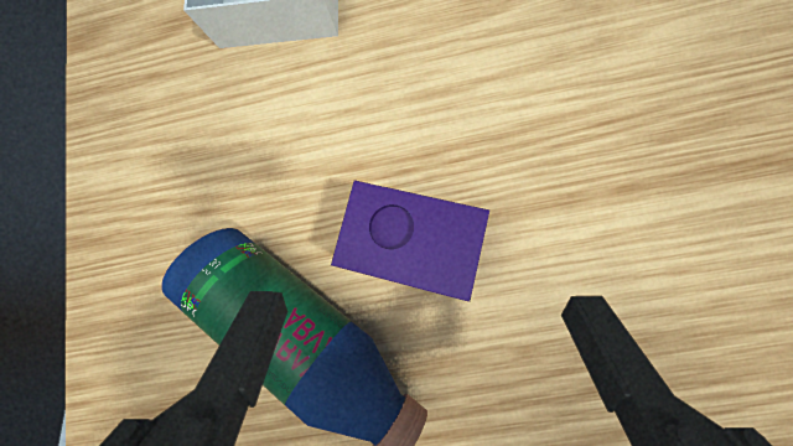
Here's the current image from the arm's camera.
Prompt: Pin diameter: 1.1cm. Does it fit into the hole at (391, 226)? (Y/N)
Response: Y

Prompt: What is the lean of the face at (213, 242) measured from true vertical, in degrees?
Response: 44°

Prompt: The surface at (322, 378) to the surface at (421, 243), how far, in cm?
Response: 7.7cm

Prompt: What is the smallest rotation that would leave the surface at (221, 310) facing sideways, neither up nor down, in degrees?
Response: 86°

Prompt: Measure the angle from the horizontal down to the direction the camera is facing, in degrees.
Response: 80°

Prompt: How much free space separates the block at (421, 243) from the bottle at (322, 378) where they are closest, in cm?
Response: 2.2cm

